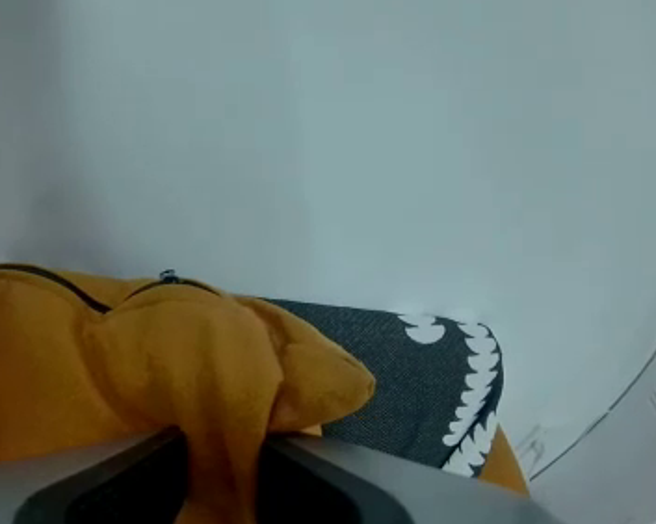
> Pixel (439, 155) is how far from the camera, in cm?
Its depth is about 23.7 centimetres.
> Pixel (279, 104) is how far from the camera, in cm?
Its depth is about 20.5 centimetres.
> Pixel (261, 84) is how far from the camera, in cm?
Its depth is about 19.6 centimetres.
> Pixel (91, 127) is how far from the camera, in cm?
Its depth is about 17.9 centimetres.
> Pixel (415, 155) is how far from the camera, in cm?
Its depth is about 23.5 centimetres.
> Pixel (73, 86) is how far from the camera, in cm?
Its depth is about 16.0 centimetres.
